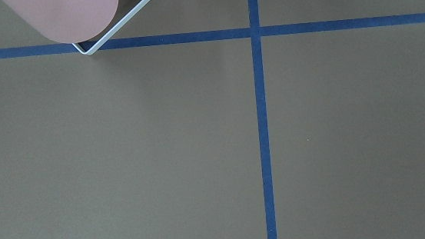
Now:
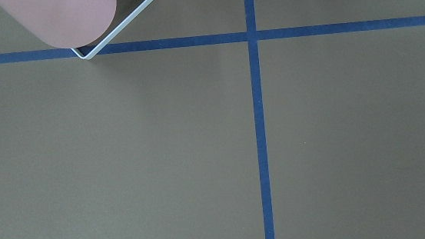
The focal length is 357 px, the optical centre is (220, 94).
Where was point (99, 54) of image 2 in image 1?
[100, 49]
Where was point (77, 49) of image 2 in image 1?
[78, 44]
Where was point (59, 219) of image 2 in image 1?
[60, 216]
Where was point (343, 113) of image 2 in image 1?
[346, 110]
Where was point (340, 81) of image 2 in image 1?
[344, 78]
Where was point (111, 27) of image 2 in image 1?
[113, 22]
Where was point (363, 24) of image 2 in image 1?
[367, 21]
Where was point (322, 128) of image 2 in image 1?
[325, 126]
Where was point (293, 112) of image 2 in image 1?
[296, 109]
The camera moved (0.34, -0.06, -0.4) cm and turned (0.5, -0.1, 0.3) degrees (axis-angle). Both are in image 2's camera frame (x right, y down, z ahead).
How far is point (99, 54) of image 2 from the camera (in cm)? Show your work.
In image 1: (100, 49)
Lens distortion: small
Without the rotation = (100, 49) rotated by (-0.5, 0.1, -0.3) degrees = (101, 53)
Disparity in x = 101 − 99 = 2 px, too small to triangulate
Depth by eye ≈ 36.6 cm
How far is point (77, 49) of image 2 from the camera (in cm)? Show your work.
In image 1: (78, 44)
Lens distortion: small
Without the rotation = (78, 44) rotated by (-0.5, 0.1, -0.3) degrees = (79, 48)
Disparity in x = 79 − 77 = 2 px, too small to triangulate
Depth by eye ≈ 36.2 cm
